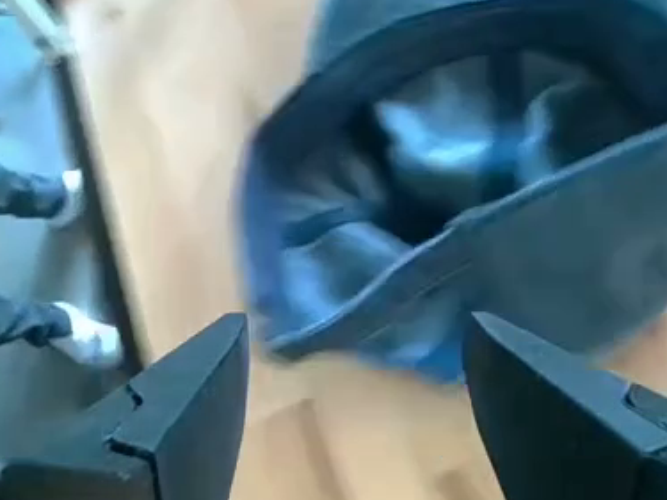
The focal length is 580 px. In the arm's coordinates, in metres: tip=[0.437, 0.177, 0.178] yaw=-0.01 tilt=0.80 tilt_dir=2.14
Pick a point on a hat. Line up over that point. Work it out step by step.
Hat: pixel (497, 182)
Spot straight below the gripper: (529, 375)
Error right in the image ≈ -0.001 m
Error up in the image ≈ 0.084 m
Image right, in the arm's axes = (cos(yaw), sin(yaw)) = (cos(-0.01), sin(-0.01)) = (1.000, -0.010)
Image up, in the arm's axes = (-sin(yaw), cos(yaw)) = (0.010, 1.000)
Move = error right × image right + error up × image up = -0.001 × (1.000, -0.010) + 0.084 × (0.010, 1.000) = (0.000, 0.084) m
Goal = tip + move = (0.437, 0.177) + (0.000, 0.084) = (0.437, 0.261) m
Length of the move = √(0.000² + 0.084²) = 0.084 m
Lined up before moving (within 0.02 m)? 0.084 ≥ 0.02, so no
